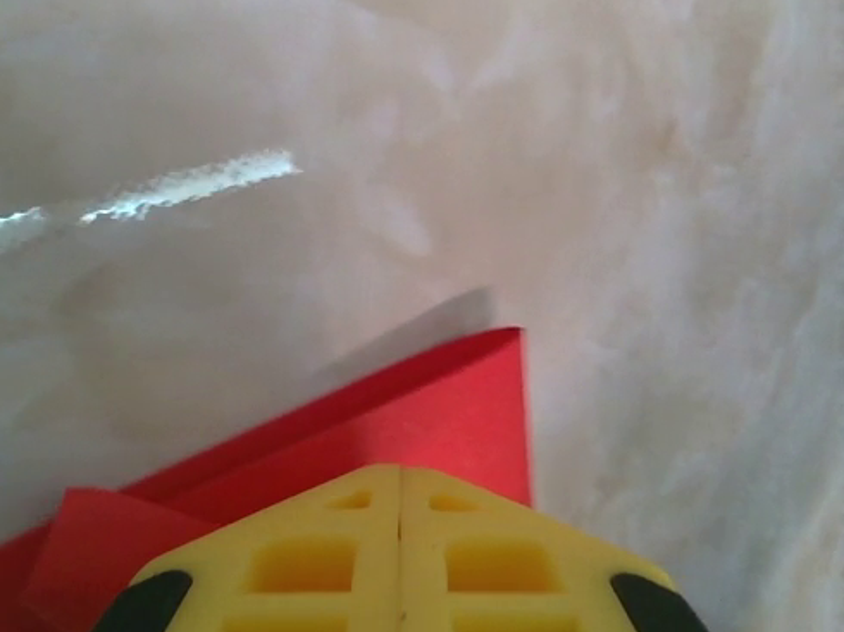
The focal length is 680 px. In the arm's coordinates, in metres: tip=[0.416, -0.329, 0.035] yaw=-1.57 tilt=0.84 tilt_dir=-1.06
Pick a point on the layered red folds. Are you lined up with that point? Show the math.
Layered red folds: at (424, 412)
Going straight down, the gripper lands at: (337, 471)
Error right in the picture: about 0.012 m
Error up in the picture: about 0.009 m
Picture right, in the arm's axes = (cos(yaw), sin(yaw)) = (cos(-1.57), sin(-1.57)) = (0.001, -1.000)
Picture up, in the arm's axes = (-sin(yaw), cos(yaw)) = (1.000, 0.001)
Move = error right * picture right + error up * picture up = 0.012 * (0.001, -1.000) + 0.009 * (1.000, 0.001) = (0.009, -0.012) m
New position = tip + move = (0.416, -0.329) + (0.009, -0.012) = (0.425, -0.341) m
Distance to move = sqrt(0.009^2 + (-0.012)^2) = 0.015 m
Lined up (within 0.02 m)? 0.015 < 0.02, so yes
